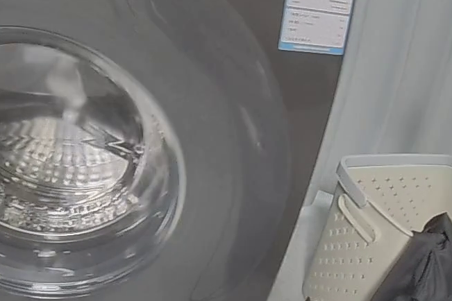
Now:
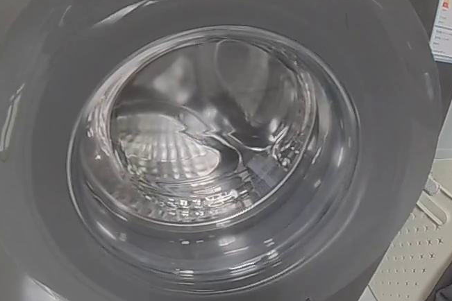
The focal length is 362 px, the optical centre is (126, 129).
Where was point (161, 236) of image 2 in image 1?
[24, 246]
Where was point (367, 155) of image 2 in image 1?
[196, 167]
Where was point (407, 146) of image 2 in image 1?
[246, 158]
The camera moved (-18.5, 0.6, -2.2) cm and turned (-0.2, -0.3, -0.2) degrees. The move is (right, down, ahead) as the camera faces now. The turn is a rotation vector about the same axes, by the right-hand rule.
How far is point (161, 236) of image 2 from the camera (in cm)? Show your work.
Match in image 1: (24, 246)
Lens distortion: too large to triangulate
Depth ≈ 46.3 cm
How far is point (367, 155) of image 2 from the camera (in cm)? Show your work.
Match in image 1: (196, 167)
Lens distortion: too large to triangulate
Depth ≈ 32.8 cm
